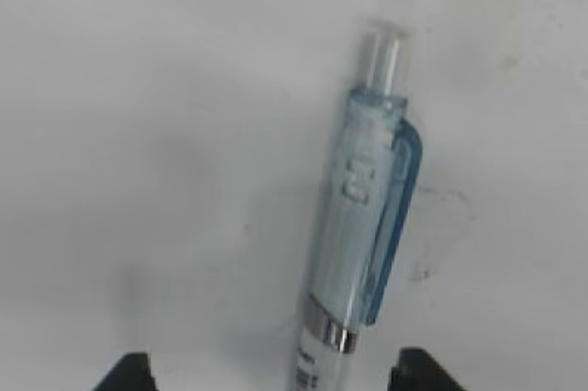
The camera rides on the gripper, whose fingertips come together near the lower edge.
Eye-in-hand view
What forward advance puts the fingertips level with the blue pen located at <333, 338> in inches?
I'd say 1 in.
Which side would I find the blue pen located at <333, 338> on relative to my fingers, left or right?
Easy: right.
